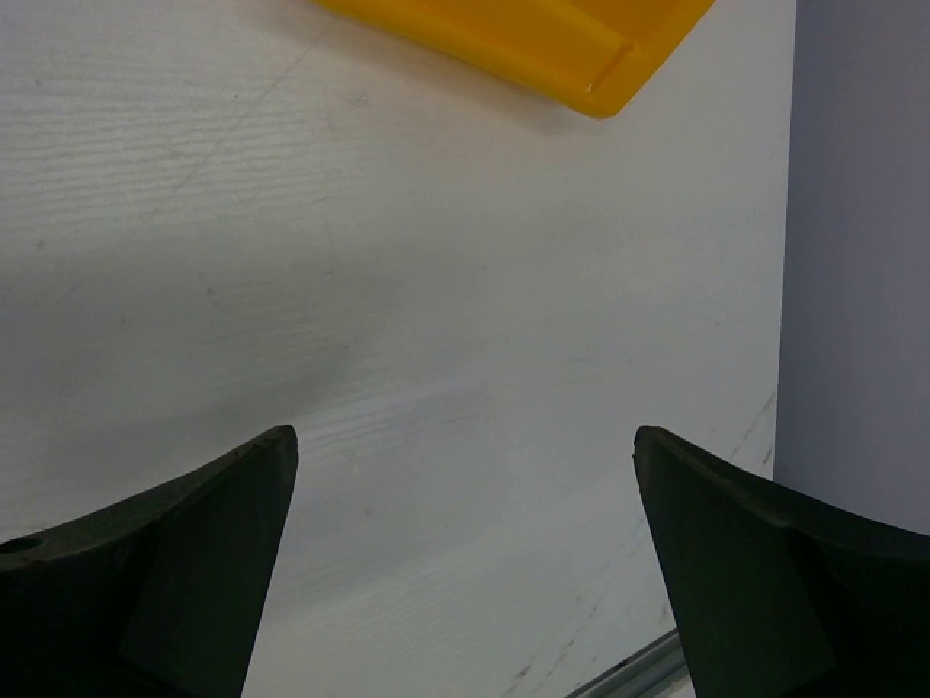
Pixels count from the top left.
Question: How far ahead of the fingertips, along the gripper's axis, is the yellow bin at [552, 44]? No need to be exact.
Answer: 12 cm

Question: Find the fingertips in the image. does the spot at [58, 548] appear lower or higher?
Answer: Lower

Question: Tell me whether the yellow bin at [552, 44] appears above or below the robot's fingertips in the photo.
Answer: Above

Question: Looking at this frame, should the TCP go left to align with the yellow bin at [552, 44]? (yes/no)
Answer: No

